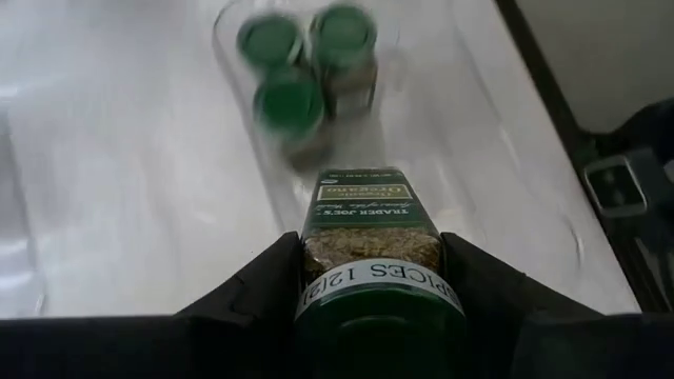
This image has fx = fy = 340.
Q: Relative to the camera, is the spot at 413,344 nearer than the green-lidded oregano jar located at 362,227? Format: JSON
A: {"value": true}
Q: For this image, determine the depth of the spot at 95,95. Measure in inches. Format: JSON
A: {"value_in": 13.3}
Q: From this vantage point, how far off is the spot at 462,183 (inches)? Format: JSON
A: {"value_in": 12.4}
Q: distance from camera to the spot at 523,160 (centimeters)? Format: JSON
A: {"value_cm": 31.7}
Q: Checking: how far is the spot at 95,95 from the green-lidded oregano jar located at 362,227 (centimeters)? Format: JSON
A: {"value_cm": 37.0}
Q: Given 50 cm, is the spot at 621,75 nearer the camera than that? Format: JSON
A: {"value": true}
